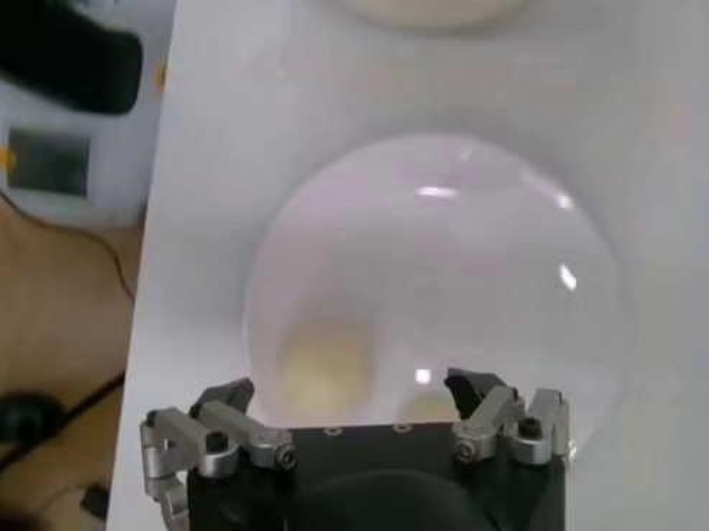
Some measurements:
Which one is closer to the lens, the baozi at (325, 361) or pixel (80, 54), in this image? The baozi at (325, 361)
